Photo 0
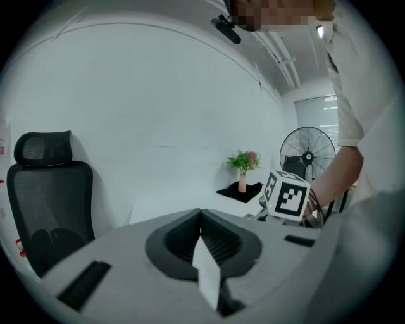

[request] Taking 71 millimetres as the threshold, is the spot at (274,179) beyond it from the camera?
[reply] Yes
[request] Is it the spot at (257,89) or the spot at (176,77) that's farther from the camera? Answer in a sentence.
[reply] Between the spot at (257,89) and the spot at (176,77), the one lying at greater depth is the spot at (257,89).
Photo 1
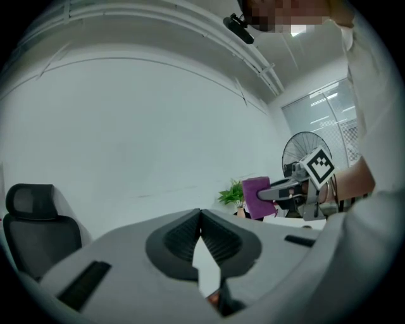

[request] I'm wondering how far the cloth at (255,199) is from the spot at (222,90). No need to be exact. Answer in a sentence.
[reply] The real-world distance between the spot at (222,90) and the cloth at (255,199) is approximately 1247 millimetres.
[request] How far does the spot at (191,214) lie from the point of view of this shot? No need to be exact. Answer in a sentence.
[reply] Relative to the camera, the spot at (191,214) sits at a depth of 93 millimetres.
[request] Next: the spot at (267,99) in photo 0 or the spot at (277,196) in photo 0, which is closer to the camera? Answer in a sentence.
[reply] Of the spot at (267,99) in photo 0 and the spot at (277,196) in photo 0, the camera is closer to the spot at (277,196) in photo 0.
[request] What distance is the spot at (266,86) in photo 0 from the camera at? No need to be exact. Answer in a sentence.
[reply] The range from the camera to the spot at (266,86) in photo 0 is 1278 millimetres.
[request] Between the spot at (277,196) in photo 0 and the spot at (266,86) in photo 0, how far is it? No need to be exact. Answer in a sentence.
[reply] The vector from the spot at (266,86) in photo 0 to the spot at (277,196) in photo 0 has a length of 2106 millimetres.
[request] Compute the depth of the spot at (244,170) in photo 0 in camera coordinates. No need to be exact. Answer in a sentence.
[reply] The distance from the camera to the spot at (244,170) in photo 0 is 677 millimetres.
